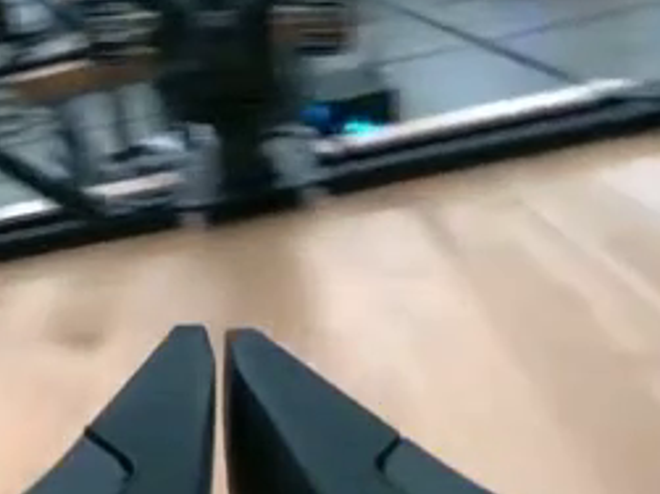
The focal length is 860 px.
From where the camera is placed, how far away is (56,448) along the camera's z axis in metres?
0.460

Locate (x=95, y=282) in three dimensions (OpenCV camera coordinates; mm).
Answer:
(-190, 29, 674)

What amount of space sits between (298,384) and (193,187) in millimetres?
688

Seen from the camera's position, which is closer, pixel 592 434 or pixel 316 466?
pixel 316 466

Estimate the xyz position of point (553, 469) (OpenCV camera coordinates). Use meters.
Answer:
(0.094, 0.097, 0.402)

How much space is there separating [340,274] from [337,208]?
13.0 centimetres

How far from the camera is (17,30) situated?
2.179 metres

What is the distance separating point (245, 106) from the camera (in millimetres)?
729

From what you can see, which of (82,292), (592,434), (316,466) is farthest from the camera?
(82,292)

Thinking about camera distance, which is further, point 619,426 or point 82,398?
point 82,398

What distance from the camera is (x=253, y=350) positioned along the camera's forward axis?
0.099 meters

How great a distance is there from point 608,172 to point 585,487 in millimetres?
388

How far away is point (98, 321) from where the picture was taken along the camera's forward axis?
60.4 cm

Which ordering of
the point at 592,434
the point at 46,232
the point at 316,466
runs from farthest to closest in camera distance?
the point at 46,232 → the point at 592,434 → the point at 316,466

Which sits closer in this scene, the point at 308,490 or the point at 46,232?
the point at 308,490

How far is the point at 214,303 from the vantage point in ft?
1.985

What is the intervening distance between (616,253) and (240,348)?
52.7 cm

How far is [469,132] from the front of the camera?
83.0 centimetres

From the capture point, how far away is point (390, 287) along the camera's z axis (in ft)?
1.930

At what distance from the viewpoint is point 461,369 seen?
0.485 metres

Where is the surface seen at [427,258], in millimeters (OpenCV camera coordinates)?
(64, 8, 623)

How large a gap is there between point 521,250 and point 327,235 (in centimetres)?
15.3
